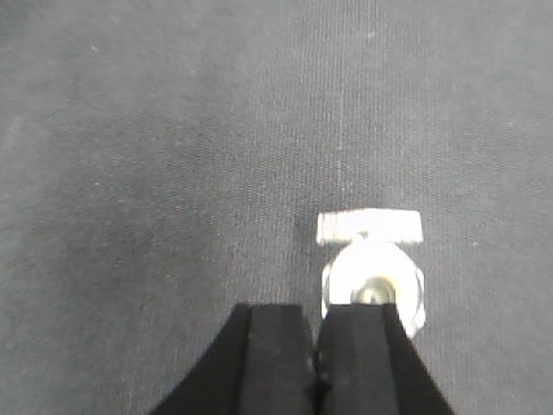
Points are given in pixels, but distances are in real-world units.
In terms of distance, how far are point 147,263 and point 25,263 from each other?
6.4cm

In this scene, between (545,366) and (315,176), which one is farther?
(315,176)

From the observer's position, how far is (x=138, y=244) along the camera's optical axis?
0.328 meters

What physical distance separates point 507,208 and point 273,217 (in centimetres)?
11.5

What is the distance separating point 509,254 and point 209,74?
0.605 feet

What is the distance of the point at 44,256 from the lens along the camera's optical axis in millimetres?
334

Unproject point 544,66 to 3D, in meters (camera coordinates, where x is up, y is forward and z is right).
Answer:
(0.075, 0.332, 0.142)

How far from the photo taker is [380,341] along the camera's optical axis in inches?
3.76

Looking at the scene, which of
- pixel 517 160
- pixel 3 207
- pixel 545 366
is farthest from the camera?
pixel 3 207

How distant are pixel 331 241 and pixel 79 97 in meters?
0.182

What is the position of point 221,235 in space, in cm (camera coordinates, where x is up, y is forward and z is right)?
(-1.4, 32.3, -2.7)

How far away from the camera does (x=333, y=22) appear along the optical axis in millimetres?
356

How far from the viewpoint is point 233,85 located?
352 mm

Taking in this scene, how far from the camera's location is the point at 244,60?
356 millimetres

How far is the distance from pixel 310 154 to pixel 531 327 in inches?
5.23

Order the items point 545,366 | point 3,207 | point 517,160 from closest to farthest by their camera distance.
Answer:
point 545,366, point 517,160, point 3,207

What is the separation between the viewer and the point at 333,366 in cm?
9.0

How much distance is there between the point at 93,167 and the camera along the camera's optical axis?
0.347 m

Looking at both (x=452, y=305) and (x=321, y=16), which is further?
(x=321, y=16)

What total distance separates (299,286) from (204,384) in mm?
222

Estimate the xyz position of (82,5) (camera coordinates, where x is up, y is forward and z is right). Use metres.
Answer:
(0.121, 0.385, -0.117)

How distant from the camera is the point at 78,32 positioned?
14.92 inches

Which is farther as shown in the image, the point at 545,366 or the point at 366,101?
the point at 366,101
